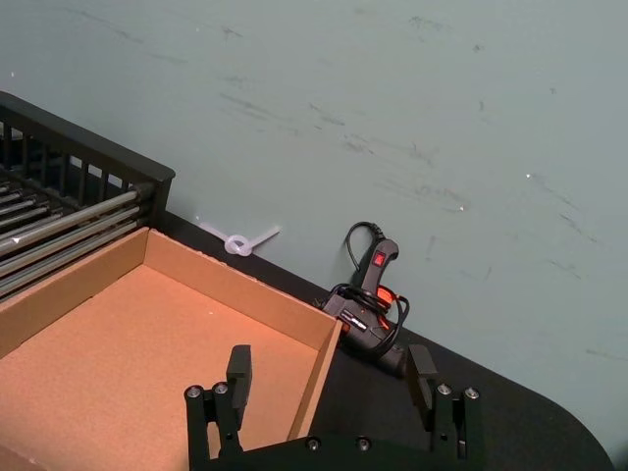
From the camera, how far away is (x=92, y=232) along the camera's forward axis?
11.58 inches

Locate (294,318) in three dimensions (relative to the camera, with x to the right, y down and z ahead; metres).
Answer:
(-0.019, 0.069, 0.348)

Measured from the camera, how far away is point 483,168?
13.80 inches

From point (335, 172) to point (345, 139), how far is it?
34 millimetres

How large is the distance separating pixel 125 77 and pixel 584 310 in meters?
0.54

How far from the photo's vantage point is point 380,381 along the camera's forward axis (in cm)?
34.8

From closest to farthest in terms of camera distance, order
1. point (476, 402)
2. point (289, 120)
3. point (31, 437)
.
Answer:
point (476, 402)
point (31, 437)
point (289, 120)

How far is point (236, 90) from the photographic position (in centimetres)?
39.5

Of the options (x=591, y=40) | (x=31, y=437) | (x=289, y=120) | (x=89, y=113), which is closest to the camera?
(x=31, y=437)

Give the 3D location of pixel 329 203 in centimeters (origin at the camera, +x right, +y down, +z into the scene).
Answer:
(1.3, -4.0, 40.6)

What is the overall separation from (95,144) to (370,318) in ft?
0.99

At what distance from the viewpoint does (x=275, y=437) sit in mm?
264

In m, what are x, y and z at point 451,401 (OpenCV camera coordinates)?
(0.052, 0.062, 0.149)

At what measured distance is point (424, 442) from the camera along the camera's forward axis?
0.31 m

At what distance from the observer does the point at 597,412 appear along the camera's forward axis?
40.1cm

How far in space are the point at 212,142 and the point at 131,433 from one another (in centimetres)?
29.6

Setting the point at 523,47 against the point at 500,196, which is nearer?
the point at 523,47

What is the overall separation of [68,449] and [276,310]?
0.18m

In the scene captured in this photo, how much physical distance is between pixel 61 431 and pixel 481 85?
392 mm

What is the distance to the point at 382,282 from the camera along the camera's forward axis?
41.8 cm

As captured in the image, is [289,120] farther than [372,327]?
Yes

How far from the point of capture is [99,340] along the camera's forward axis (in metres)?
0.28

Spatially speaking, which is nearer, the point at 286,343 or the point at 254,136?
the point at 286,343
